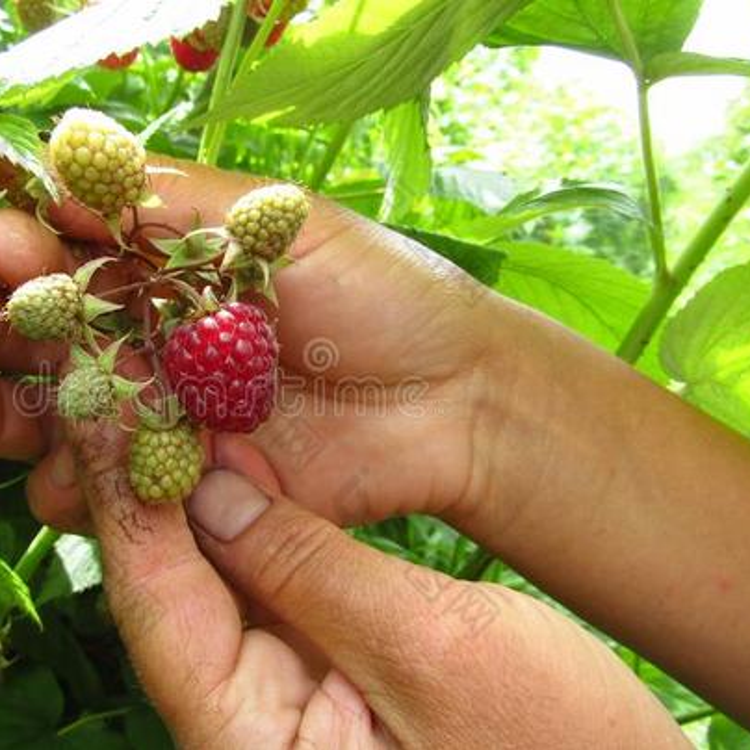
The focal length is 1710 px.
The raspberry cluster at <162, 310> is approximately 50 mm in width.
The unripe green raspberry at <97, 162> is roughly 20 mm across.
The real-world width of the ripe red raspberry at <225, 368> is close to 20 mm.
